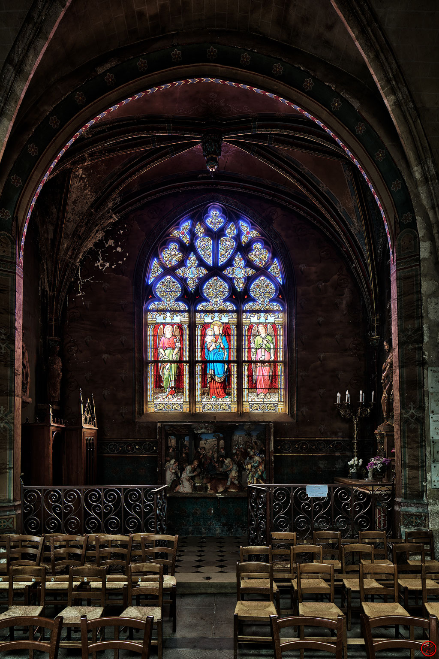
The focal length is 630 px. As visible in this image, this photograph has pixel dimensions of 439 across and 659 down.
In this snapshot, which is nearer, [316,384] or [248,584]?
[248,584]

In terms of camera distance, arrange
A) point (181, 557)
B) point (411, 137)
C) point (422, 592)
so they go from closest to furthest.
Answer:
1. point (422, 592)
2. point (411, 137)
3. point (181, 557)

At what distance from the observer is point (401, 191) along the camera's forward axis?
32.2ft

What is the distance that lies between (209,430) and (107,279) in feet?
15.0

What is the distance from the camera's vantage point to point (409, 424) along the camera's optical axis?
30.8ft

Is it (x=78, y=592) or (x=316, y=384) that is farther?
(x=316, y=384)

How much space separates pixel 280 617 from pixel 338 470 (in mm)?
8318

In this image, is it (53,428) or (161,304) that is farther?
(161,304)

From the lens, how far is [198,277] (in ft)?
53.7

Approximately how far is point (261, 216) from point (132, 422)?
6.14m

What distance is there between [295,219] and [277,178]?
124cm

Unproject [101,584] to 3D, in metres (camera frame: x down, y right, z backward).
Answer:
(2.75, -1.27, -6.81)

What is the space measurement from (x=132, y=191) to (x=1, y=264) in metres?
6.46

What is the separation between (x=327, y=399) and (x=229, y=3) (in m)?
9.16

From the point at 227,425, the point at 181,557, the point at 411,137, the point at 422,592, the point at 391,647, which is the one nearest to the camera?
the point at 391,647

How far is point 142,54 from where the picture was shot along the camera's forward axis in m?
10.3

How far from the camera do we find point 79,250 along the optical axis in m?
15.3

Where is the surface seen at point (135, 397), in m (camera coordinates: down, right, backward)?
(1.66, -2.06, -15.46)

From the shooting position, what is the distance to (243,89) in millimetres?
11914

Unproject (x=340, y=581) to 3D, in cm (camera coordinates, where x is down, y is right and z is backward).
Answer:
(320, 154, -801)

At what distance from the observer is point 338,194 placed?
1441cm

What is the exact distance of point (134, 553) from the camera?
789 cm

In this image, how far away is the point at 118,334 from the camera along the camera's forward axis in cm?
1564
